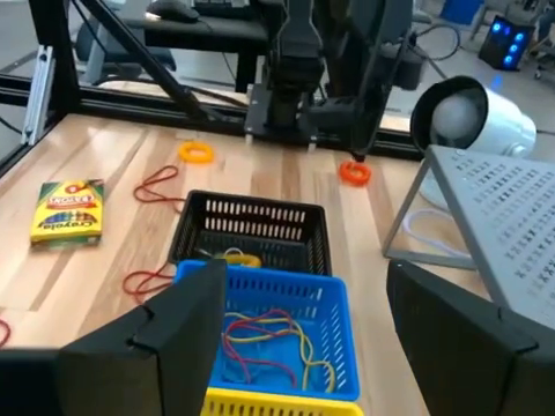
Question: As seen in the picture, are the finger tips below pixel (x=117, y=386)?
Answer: no

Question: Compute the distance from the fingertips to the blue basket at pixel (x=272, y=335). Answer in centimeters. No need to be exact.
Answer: 26

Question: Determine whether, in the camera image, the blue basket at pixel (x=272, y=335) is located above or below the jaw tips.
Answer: below

